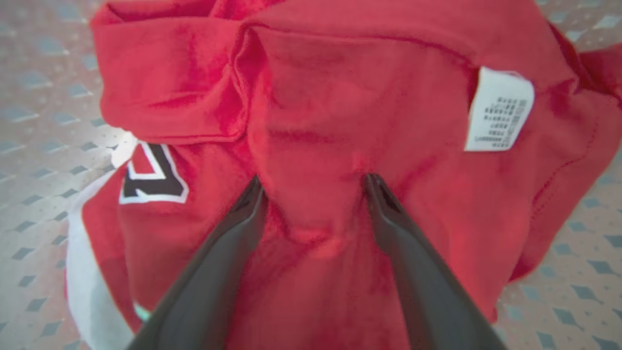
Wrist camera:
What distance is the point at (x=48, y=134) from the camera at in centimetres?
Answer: I'd estimate 8.3 cm.
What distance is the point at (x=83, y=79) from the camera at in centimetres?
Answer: I'd estimate 8.5 cm.
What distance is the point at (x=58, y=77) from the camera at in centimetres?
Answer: I'd estimate 7.7 cm.
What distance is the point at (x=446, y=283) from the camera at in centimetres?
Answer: I'd estimate 6.0 cm.
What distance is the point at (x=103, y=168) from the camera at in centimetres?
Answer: I'd estimate 11.0 cm.
